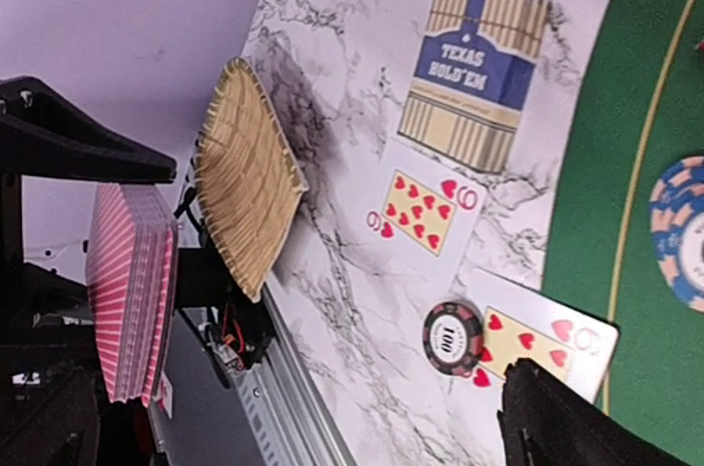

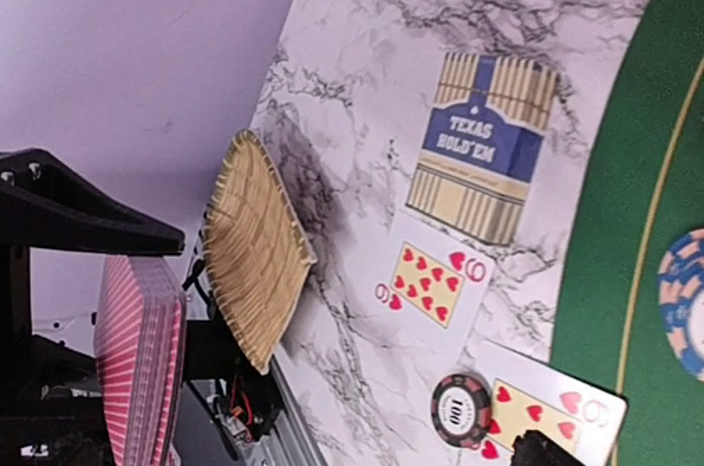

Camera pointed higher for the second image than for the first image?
Yes
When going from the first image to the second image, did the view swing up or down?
Up
